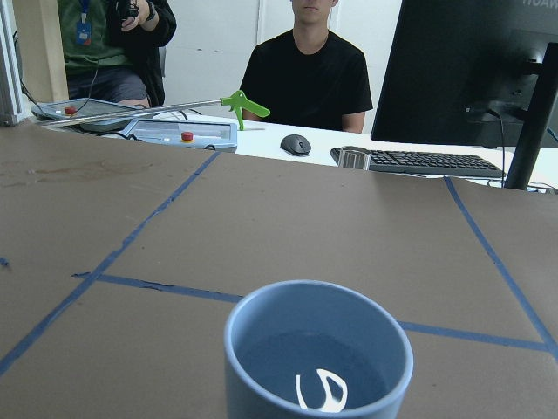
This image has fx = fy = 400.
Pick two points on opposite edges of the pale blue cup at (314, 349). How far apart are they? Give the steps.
Actual span ≈ 7.6 cm
Edge pixels: (225, 349), (411, 349)
Span in the image = 411 - 225 = 186 px
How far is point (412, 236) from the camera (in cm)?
49.1
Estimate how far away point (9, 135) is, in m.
0.696
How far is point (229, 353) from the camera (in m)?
0.154
